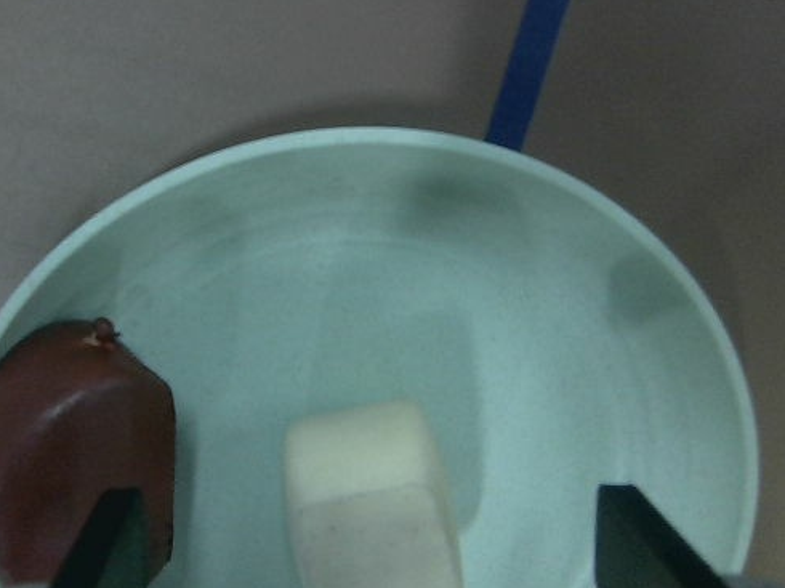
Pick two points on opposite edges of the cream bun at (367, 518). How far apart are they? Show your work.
Actual size ≈ 3.6 cm
Edges: (289, 529), (450, 507)
Apparent size = √((450 − 289)² + (529 − 507)²) = 162 px
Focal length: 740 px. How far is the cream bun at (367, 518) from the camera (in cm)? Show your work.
Depth = focal length × actual size / apparent size = 740 × 3.6 / 162 = 16.4 cm
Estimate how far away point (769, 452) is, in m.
0.209
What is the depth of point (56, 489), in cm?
15.3
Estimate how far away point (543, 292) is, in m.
0.185
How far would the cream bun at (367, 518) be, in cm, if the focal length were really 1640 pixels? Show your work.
Depth = focal length × actual size / apparent size = 1640 × 3.6 / 162 = 36.4 cm
